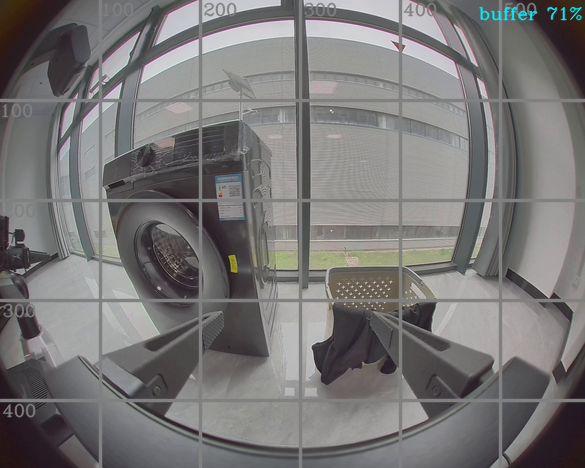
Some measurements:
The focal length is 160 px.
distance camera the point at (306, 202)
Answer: approx. 85.9 centimetres
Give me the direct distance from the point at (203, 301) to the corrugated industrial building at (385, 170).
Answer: approx. 119.9 centimetres
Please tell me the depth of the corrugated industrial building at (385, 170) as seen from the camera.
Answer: approx. 91.8 centimetres
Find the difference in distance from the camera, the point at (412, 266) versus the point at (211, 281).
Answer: approx. 73.0 centimetres
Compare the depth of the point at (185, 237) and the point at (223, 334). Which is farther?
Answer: the point at (223, 334)
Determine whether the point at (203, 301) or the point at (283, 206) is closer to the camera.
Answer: the point at (203, 301)
